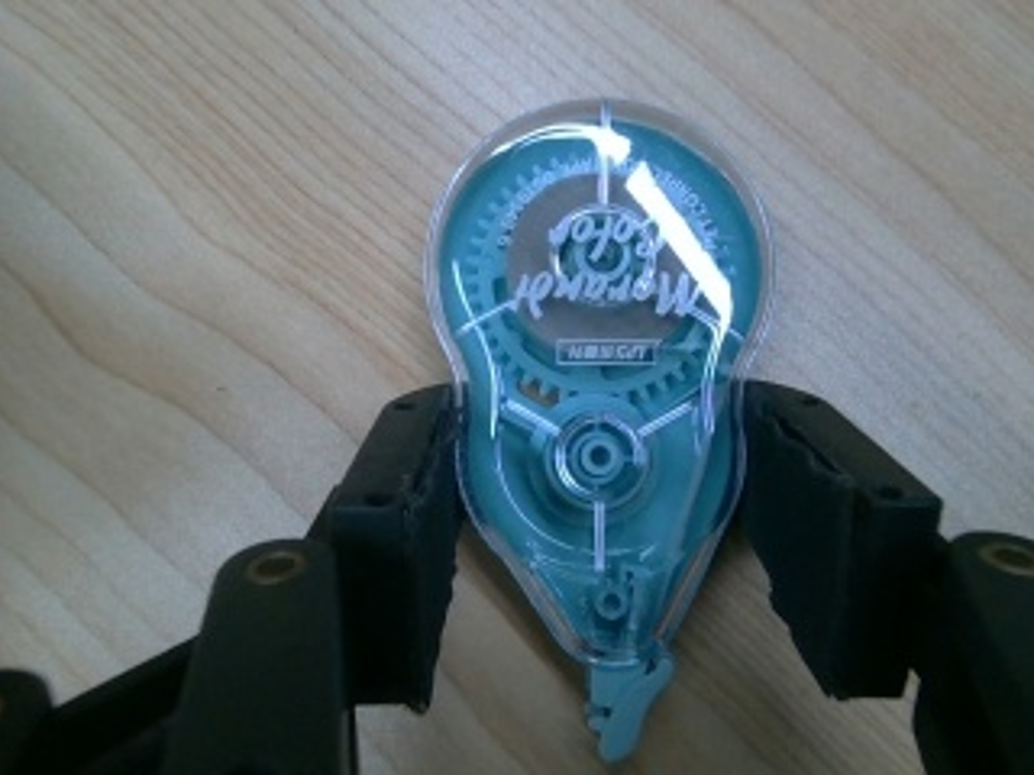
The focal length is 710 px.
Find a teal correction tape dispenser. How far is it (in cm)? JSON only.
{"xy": [599, 259], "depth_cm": 9.1}
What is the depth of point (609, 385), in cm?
8.9
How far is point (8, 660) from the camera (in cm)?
10.7
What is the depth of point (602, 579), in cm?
8.6
